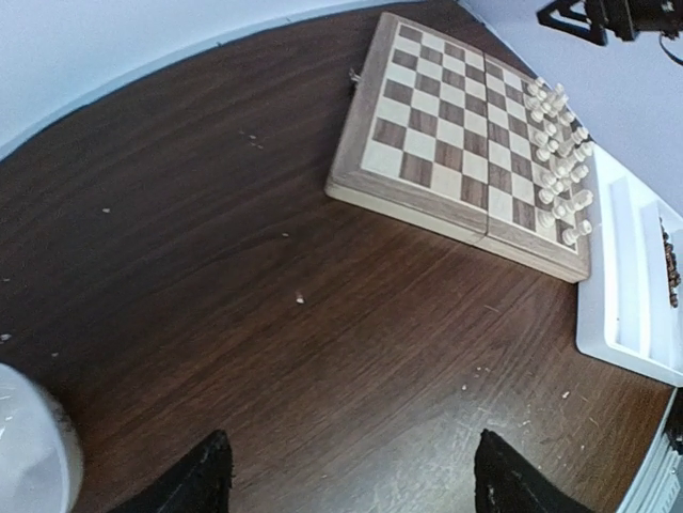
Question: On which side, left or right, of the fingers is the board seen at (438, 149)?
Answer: right

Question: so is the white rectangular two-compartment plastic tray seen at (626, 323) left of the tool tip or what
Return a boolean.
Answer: false

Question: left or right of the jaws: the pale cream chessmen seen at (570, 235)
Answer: right

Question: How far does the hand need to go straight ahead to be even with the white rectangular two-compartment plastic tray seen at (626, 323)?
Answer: 22.1 centimeters

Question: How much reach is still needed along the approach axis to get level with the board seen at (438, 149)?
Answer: 27.2 centimeters

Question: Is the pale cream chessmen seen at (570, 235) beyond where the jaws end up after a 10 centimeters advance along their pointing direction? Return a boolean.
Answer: true

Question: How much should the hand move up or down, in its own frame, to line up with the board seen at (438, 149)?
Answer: 5.6 centimeters up

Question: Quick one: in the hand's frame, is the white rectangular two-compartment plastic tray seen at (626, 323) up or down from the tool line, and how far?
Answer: 11.4 centimeters down

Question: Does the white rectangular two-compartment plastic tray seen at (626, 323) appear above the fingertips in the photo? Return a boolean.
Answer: true

